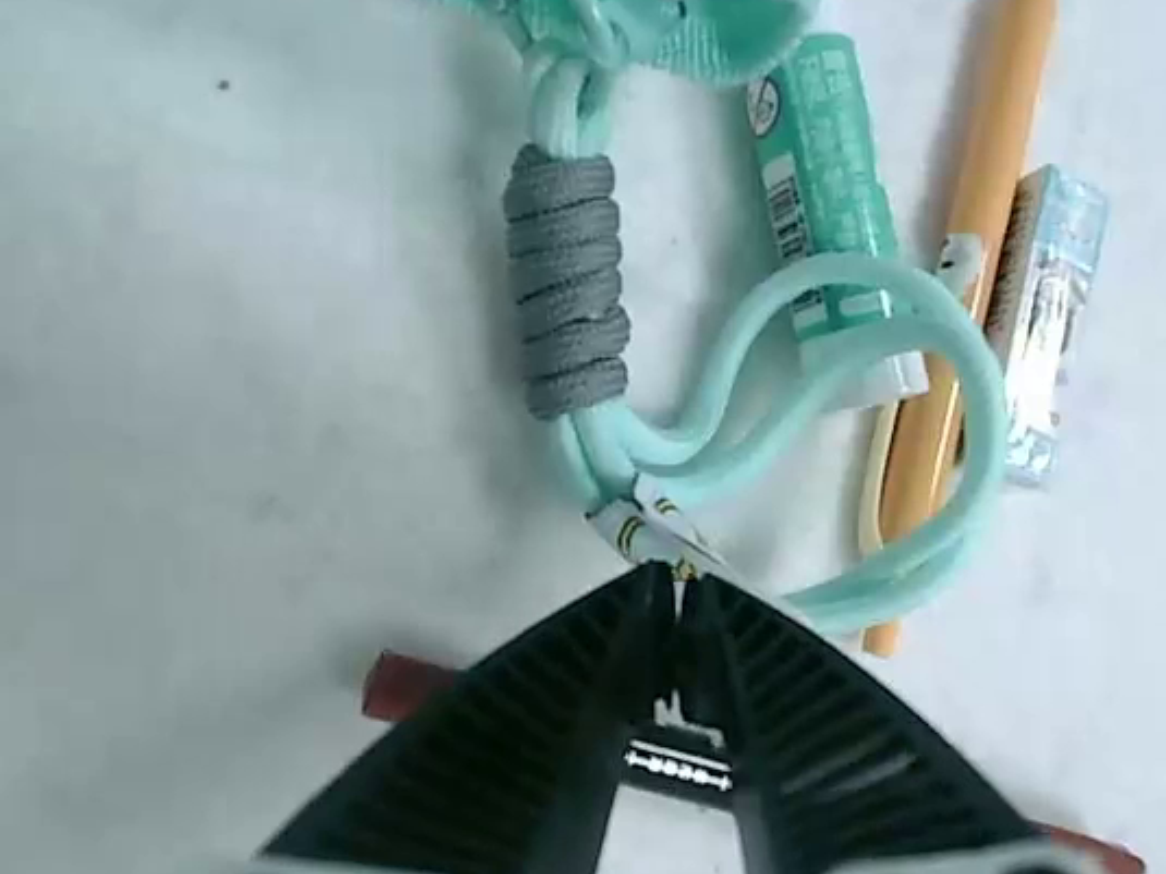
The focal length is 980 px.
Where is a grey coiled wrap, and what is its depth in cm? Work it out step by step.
Pixel: (569, 277)
Endpoints: (555, 157), (579, 409)
Span in the image = sqrt((579 - 555)**2 + (409 - 157)**2) = 253 px
Physical span ~ 3.3 cm
Distance = focal length * physical span / span in the image = 980 * 3.3 / 253 = 12.8 cm
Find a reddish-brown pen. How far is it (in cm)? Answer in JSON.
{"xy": [402, 683], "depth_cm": 12.8}
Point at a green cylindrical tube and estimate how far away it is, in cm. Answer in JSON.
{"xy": [827, 184], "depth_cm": 14.9}
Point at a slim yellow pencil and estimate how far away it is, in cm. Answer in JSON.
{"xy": [979, 247], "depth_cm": 17.3}
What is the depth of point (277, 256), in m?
0.132
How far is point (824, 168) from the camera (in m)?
0.149
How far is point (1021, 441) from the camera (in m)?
0.170
